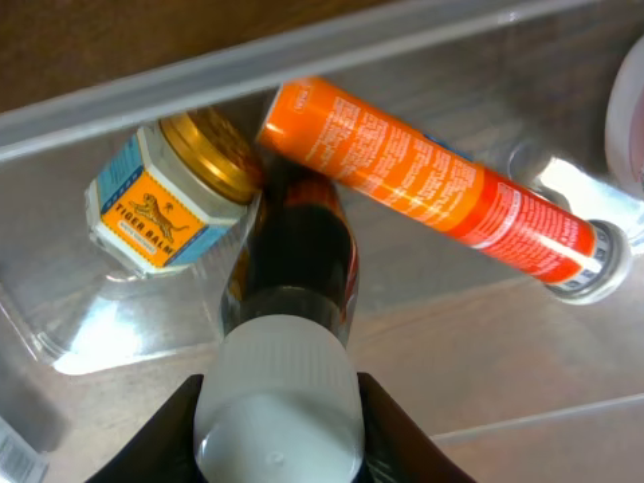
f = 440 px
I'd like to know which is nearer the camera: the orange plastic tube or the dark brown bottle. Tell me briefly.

It's the dark brown bottle.

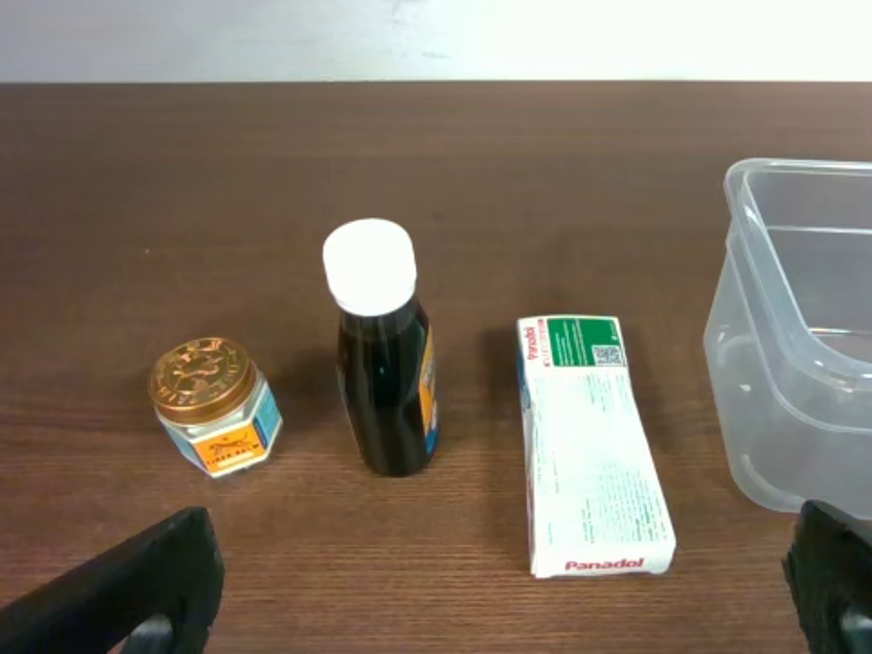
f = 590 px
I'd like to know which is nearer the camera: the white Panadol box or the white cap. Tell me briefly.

It's the white cap.

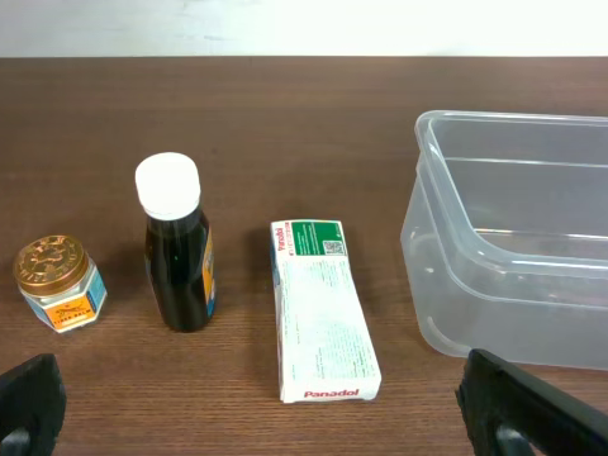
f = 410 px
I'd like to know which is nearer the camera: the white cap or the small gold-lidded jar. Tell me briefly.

It's the white cap.

